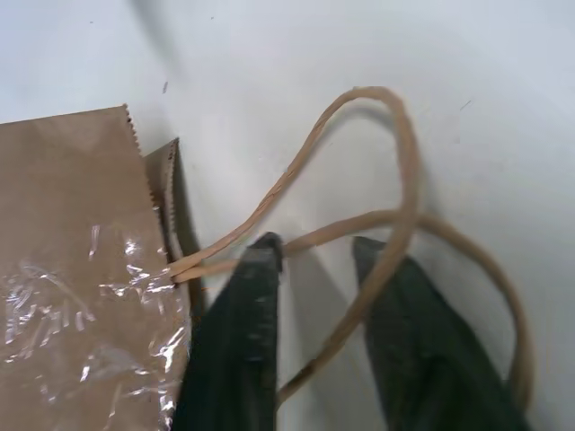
The scene depth at the point at (520, 273) is 77 mm.
Measured in 3D, the distance from the point at (116, 133) to the point at (527, 118) is 124 mm.
The range from the camera to the point at (116, 133) is 125 mm.
The range from the camera to the point at (368, 365) is 87 mm.
The point at (527, 118) lies at roughly 79 mm from the camera.
